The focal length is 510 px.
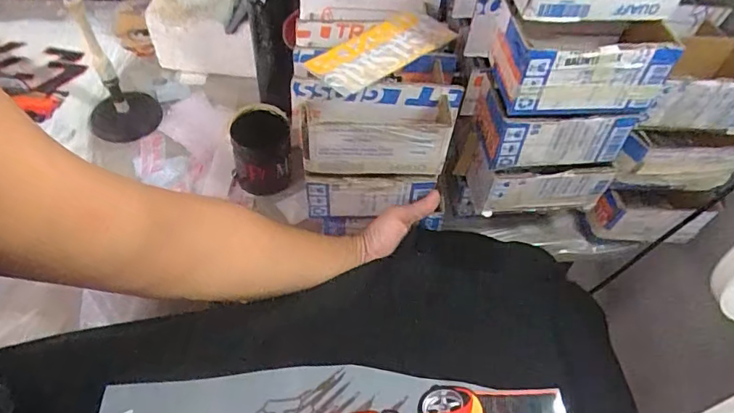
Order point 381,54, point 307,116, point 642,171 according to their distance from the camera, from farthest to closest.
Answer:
point 642,171 → point 381,54 → point 307,116

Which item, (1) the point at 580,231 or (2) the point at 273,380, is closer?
(2) the point at 273,380

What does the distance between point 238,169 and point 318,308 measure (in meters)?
0.307

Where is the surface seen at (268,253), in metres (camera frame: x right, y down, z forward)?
(-0.095, 0.045, 0.490)

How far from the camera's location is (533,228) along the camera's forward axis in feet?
2.437

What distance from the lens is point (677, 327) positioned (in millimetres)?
834

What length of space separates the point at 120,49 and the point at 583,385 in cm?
96.1

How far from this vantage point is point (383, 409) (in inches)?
17.72

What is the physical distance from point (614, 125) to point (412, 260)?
270mm

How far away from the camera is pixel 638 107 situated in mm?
540

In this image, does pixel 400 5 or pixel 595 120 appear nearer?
pixel 595 120

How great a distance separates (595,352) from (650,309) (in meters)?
0.430

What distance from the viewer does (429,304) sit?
0.542 metres

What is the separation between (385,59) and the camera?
22.62 inches

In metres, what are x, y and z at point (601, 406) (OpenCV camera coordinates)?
(0.225, 0.193, 0.485)

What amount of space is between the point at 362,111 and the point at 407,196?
11.3cm

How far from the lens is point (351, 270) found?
1.816 ft

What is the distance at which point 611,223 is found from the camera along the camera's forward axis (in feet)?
2.267

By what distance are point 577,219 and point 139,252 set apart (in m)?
0.613

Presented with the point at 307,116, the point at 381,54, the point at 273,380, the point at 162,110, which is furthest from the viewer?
the point at 162,110

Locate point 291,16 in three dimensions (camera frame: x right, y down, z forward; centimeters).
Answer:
(-10.5, -26.5, 70.4)

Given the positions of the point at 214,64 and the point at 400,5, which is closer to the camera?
the point at 400,5

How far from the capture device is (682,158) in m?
0.639
